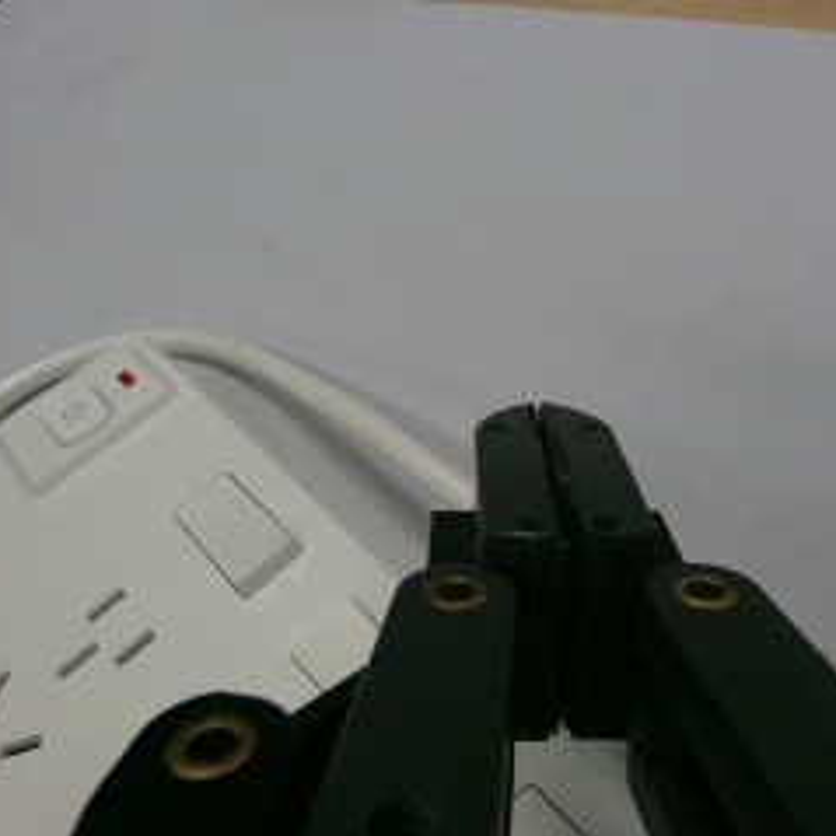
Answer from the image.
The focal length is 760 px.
Prompt: How wide is the square push switch @ (243,540) where the fingers would close on it, in inches?
Response: 0.5

